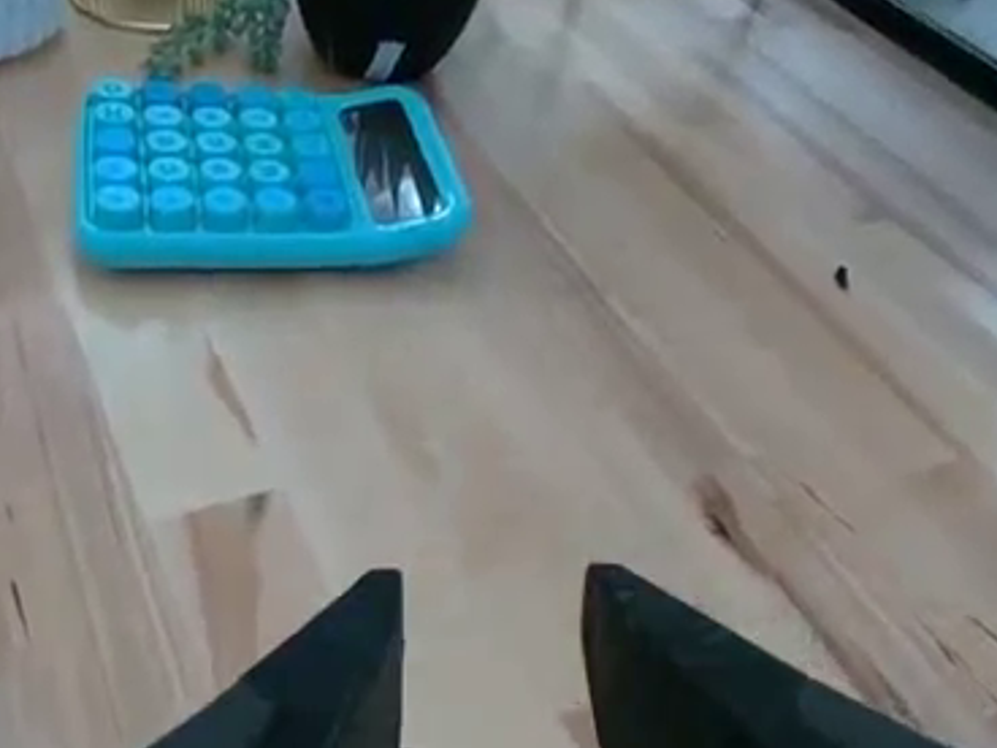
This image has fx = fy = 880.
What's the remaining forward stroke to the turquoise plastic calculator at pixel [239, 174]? 26.3 centimeters.
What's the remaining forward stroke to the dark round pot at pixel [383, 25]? 37.7 centimeters.
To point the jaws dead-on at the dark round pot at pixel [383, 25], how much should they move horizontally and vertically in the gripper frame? 3.5 centimeters left; 10.2 centimeters up.
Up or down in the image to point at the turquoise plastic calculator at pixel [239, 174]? Up.
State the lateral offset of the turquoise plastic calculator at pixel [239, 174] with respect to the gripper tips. 8.6 centimeters left.
